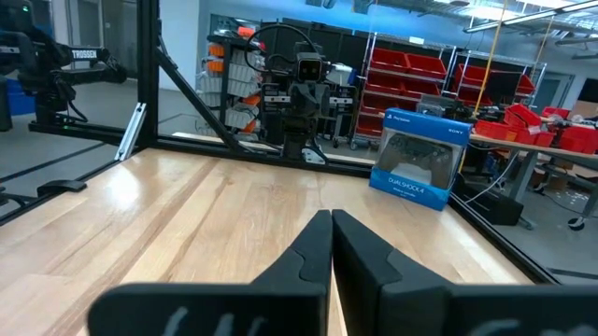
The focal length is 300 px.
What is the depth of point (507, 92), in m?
3.472
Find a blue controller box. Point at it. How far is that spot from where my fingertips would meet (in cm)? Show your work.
Where the fingertips would meet: pixel (329, 220), depth ≈ 10.9 cm
Blue controller box: pixel (424, 141), depth ≈ 61.7 cm
Forward = object depth - fingertip depth = 61.7 - 10.9 = 50.8 cm
Right of the fingertips ≈ 24.4 cm
Down from the fingertips ≈ -7.5 cm
Distance = sqrt(forward^2 + right^2 + down^2) = sqrt(50.8^2 + 24.4^2 + (-7.5)^2) = 56.9 cm
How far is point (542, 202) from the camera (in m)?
3.236
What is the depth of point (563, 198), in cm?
338.9
